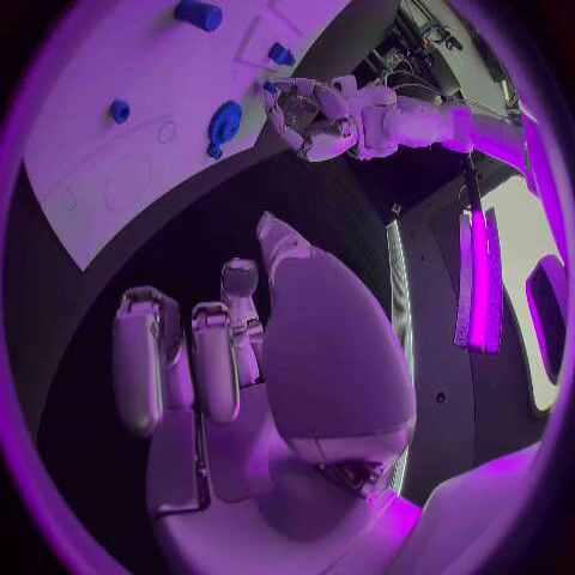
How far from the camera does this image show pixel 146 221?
0.611ft

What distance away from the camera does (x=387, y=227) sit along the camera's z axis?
2.590 meters

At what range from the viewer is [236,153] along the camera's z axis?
310mm

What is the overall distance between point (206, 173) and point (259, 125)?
0.146 metres

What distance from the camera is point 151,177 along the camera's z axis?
143 millimetres

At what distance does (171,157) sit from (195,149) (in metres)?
0.044

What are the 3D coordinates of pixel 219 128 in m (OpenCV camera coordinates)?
(-0.093, -0.184, 0.181)

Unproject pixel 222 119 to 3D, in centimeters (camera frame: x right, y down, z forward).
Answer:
(-8.7, -18.9, 17.0)

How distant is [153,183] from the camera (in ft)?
0.504

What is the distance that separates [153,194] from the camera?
6.55 inches

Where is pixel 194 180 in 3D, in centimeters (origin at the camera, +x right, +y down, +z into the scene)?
(-16.0, -15.2, 23.9)

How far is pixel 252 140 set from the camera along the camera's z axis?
31.7cm

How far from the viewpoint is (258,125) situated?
0.281m

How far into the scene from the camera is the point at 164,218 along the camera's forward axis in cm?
22.6
